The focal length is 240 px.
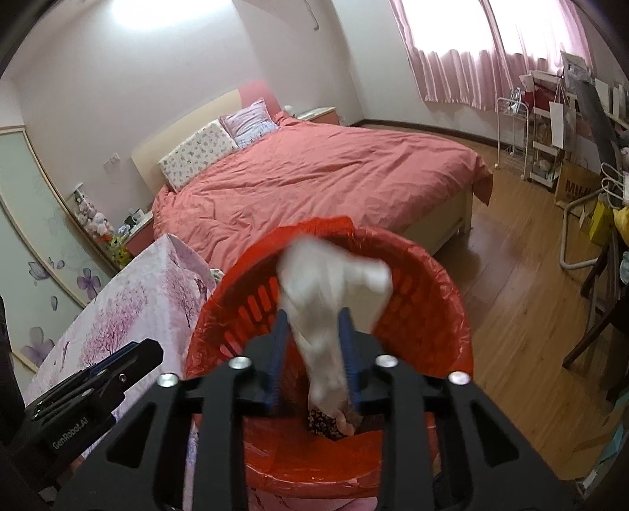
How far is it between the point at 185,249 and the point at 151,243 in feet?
5.630

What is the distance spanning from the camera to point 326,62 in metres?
2.168

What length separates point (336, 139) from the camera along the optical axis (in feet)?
4.216

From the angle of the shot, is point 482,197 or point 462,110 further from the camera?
point 462,110

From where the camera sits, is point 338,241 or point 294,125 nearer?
point 338,241

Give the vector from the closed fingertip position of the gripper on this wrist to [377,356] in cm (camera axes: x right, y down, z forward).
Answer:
(2.2, -0.1, -5.0)

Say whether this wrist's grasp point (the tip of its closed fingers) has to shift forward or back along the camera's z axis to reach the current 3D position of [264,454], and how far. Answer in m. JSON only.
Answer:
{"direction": "forward", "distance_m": 0.027}

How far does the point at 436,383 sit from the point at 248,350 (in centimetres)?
7.1

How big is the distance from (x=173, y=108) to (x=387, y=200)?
2.168 meters

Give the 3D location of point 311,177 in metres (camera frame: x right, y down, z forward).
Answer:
(-0.011, -0.347, 1.027)

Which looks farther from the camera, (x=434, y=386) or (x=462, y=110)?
(x=462, y=110)

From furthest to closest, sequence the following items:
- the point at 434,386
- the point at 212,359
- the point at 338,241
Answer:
the point at 338,241
the point at 212,359
the point at 434,386

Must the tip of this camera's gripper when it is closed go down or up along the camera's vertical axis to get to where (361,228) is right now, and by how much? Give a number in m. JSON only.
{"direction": "up", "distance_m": 0.068}

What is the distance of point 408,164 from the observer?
82.1cm

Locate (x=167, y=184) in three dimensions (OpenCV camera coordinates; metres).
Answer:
(-1.324, -0.650, 1.840)

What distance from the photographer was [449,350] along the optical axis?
0.509ft

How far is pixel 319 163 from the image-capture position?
1.090m

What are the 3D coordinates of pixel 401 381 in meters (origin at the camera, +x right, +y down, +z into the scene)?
(0.027, 0.039, 0.065)

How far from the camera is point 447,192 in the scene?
0.752 meters

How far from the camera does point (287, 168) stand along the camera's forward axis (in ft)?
3.965

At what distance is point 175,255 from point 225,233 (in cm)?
46.8

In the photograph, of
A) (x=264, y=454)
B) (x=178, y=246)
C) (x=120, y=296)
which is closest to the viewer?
(x=264, y=454)

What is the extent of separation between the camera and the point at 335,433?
11.39 inches

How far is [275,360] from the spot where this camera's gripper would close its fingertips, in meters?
0.052

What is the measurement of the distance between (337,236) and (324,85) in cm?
283.5

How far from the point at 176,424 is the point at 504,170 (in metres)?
2.062

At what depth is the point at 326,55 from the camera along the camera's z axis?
2.117m
